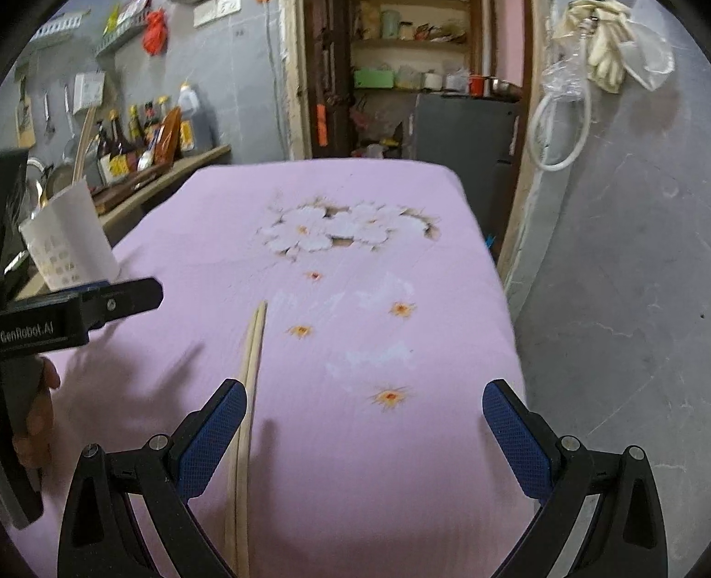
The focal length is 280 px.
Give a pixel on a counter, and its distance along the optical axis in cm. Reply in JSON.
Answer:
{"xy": [168, 178], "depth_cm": 54.4}

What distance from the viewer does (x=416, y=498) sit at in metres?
0.095

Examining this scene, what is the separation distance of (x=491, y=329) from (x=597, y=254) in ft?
2.047

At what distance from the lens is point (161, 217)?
0.349m

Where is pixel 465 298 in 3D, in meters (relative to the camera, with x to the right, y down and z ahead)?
(0.079, 0.007, 0.193)

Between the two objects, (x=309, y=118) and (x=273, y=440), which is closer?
(x=273, y=440)

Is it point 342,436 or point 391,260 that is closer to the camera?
point 342,436

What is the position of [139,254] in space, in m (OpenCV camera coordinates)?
(-0.270, -0.046, 0.276)

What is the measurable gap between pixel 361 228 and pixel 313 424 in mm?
203

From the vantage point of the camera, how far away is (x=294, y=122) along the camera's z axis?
0.720 m

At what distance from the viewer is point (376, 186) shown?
366 mm

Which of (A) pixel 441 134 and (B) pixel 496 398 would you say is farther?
(A) pixel 441 134

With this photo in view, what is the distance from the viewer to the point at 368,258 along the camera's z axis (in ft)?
0.769

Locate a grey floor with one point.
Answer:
(626, 312)

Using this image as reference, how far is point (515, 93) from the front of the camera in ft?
2.750

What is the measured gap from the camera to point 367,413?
0.130 meters

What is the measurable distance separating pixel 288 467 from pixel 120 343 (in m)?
0.174

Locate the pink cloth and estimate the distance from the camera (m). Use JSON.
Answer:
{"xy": [387, 188], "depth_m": 0.359}

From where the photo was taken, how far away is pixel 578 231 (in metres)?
0.596

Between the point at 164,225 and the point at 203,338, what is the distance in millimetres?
259
